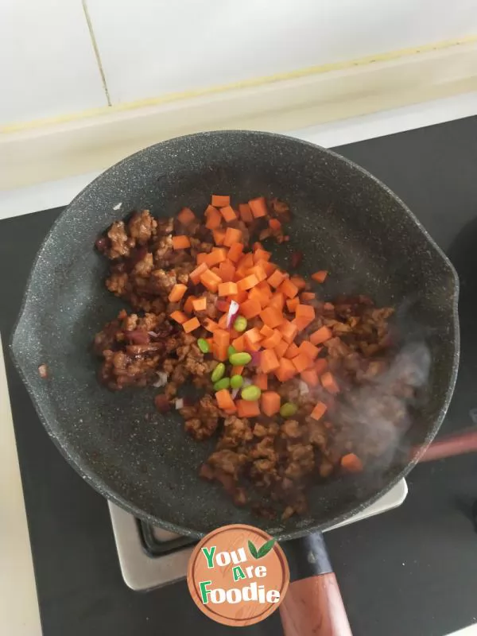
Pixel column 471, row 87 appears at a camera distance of 709 mm.
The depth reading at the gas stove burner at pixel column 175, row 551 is 549 mm.
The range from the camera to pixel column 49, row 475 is 579 mm.
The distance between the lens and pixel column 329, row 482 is 575 mm.
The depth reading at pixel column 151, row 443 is 594 mm.
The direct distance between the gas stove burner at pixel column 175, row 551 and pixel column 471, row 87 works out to 461 mm.
